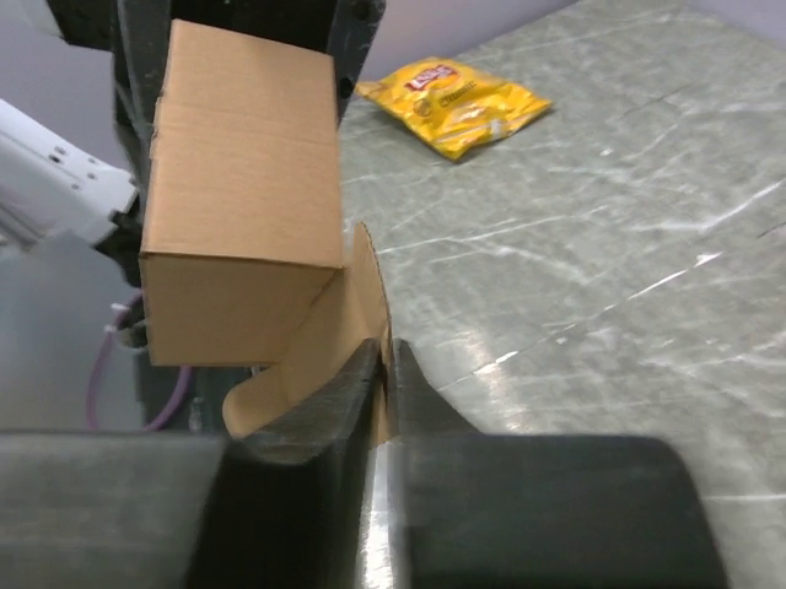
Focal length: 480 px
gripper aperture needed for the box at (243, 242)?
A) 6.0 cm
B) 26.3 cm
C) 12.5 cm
A)
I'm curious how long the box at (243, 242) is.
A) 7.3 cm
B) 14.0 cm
B)
